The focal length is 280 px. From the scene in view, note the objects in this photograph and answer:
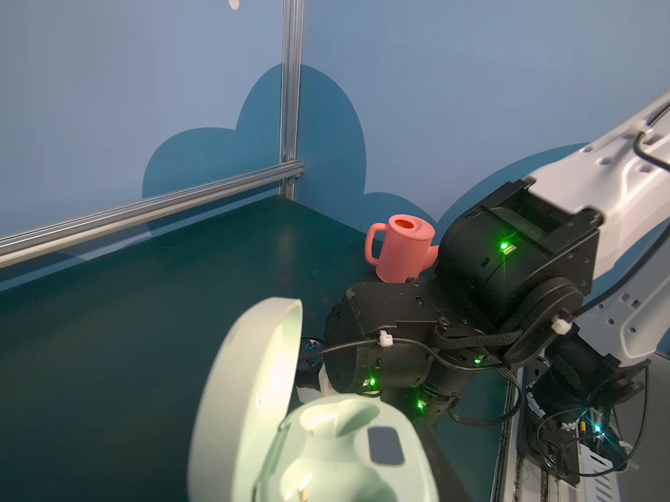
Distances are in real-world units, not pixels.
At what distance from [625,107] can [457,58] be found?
0.276 m

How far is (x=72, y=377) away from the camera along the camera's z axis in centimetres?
33.6

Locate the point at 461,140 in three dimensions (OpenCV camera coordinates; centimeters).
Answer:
(25.8, -20.7, 58.6)

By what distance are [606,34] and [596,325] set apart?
41.8cm

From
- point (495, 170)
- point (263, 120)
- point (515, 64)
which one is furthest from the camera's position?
point (263, 120)

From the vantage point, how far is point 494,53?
51.5cm

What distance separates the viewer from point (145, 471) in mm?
273

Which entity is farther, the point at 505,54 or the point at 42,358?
the point at 505,54

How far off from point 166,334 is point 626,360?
0.575 meters

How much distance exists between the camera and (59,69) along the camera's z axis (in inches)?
16.80

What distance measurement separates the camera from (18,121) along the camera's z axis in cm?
41.2

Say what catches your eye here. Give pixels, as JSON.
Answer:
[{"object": "mint-green case", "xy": [335, 451]}]

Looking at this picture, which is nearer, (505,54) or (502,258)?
(502,258)

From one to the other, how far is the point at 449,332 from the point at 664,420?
571mm

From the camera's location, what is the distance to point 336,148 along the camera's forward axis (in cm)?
74.0

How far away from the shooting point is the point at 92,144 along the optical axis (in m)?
0.483

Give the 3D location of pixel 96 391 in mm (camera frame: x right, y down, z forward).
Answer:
(-283, 156, 327)

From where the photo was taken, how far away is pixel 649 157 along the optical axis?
6.21 inches
